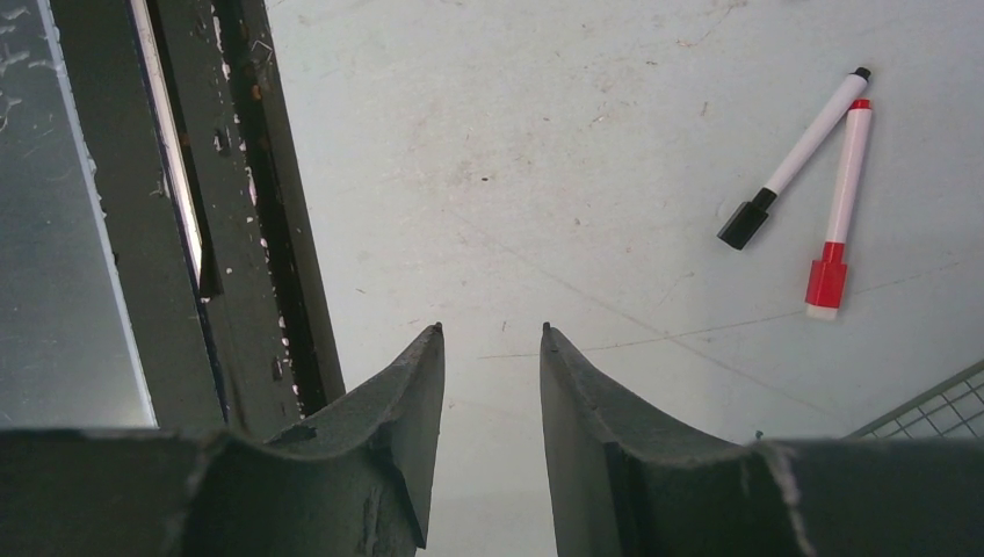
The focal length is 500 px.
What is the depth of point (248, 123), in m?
0.32
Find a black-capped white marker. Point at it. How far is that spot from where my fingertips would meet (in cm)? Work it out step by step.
Where the fingertips would meet: at (490, 335), depth ≈ 14.9 cm
Black-capped white marker: at (743, 225), depth ≈ 26.0 cm
Ahead = object depth - fingertip depth = 26.0 - 14.9 = 11.1 cm
Right of the fingertips ≈ 13.1 cm
Down from the fingertips ≈ -4.5 cm
Total distance = √(ahead² + right² + down²) = √(11.1² + 13.1² + (-4.5)²) = 17.8 cm
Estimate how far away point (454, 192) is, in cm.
29.9
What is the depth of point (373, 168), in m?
0.31
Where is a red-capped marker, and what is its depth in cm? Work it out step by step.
Position in the image: (829, 273)
Opposite edges: (819, 318), (863, 99)
Span in pixels = √((863 - 819)² + (318 - 99)²) = 223 px
Actual span ≈ 11.1 cm
Depth = focal length · actual span / span in pixels = 500 · 11.1 / 223 = 24.9 cm
